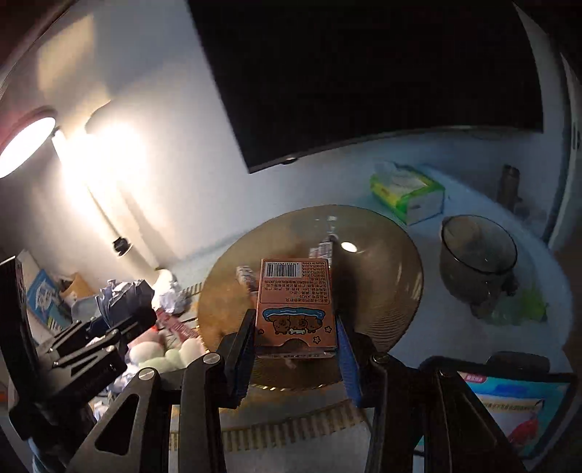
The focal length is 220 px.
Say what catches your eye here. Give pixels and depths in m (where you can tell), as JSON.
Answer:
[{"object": "green tissue pack", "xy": [407, 191], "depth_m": 0.344}, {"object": "brown ribbed bowl", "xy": [393, 291]}, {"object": "dark glass bowl", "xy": [477, 262]}, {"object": "small pink box", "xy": [295, 306], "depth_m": 0.120}]

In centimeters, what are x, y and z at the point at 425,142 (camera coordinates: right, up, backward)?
(30.3, 26.6, -40.3)

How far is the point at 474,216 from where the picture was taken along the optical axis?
0.731ft

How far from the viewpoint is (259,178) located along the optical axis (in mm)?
409

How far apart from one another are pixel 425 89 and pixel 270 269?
375 millimetres

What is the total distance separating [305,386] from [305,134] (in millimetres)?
296

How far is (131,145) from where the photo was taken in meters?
0.30

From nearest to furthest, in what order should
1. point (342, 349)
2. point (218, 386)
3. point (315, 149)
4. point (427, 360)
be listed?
1. point (218, 386)
2. point (342, 349)
3. point (427, 360)
4. point (315, 149)

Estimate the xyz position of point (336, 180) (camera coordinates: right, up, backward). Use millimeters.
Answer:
(87, 159, -437)

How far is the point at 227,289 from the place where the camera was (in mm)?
302

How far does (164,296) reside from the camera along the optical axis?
1.108 feet

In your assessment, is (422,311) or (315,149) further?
(315,149)

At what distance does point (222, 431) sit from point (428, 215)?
1.534 feet

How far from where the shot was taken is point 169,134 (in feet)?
1.03

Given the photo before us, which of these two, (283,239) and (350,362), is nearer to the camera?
(350,362)

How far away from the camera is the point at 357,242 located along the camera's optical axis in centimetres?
30.0

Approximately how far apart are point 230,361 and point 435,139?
57.9 cm

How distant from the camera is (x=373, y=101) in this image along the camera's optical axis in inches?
9.99
